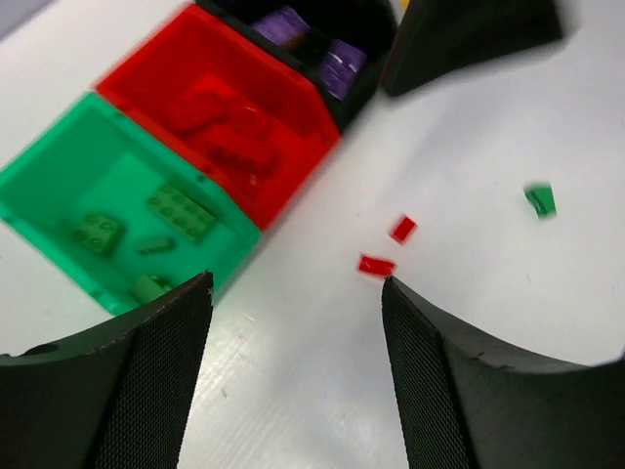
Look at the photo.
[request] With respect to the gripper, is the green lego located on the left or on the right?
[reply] right
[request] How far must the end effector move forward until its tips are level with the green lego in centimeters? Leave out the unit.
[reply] 19
